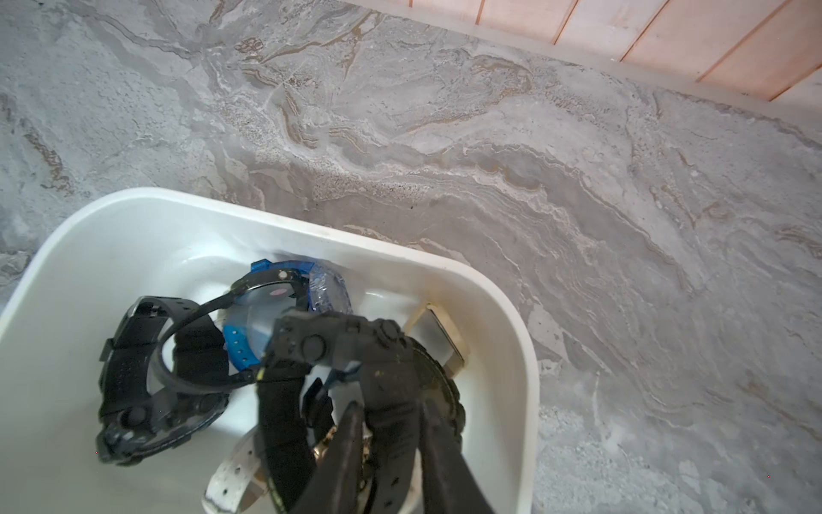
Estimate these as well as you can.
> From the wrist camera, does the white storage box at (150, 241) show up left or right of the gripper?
left
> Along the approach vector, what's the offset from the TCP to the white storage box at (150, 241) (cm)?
9.1 centimetres
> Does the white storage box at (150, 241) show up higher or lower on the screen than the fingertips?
higher
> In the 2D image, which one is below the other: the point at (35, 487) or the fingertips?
the point at (35, 487)
